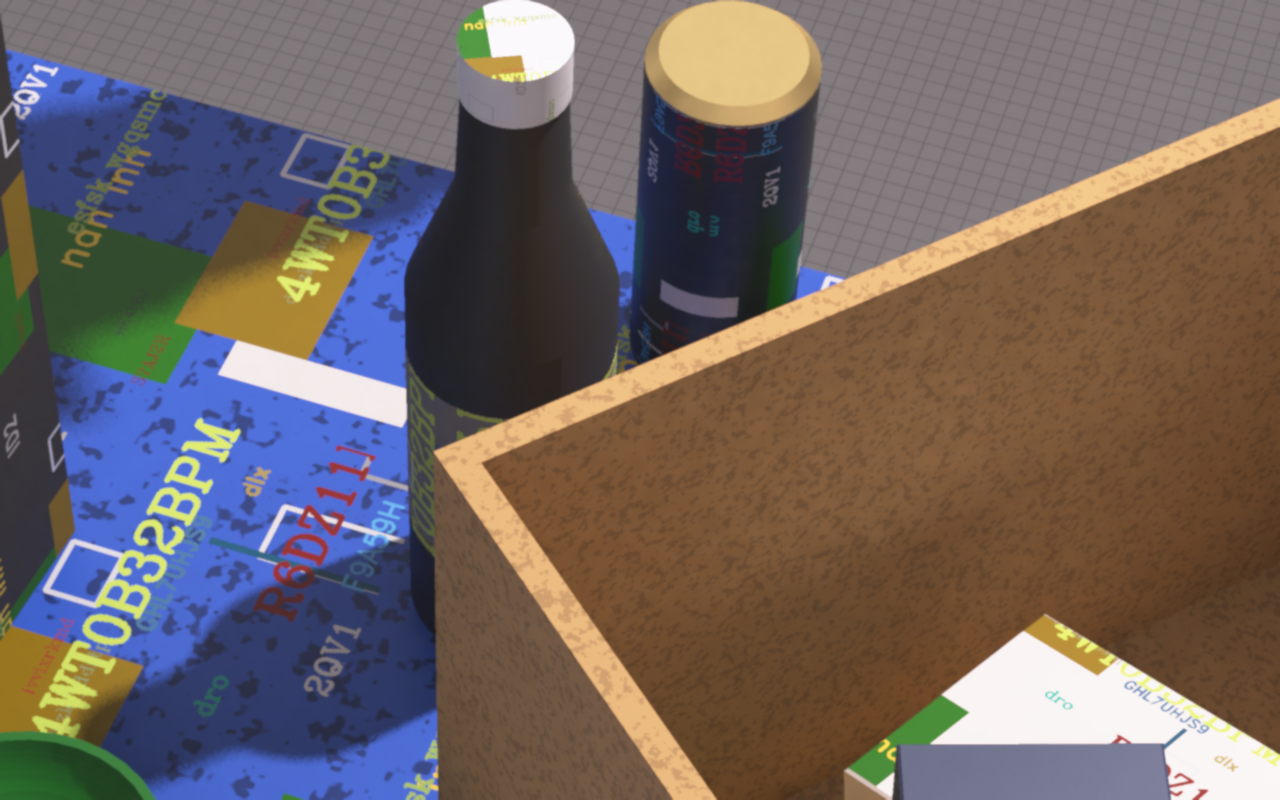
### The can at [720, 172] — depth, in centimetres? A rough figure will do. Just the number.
101

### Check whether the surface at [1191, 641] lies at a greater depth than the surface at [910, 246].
No

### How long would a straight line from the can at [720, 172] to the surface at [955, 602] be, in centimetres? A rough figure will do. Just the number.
15

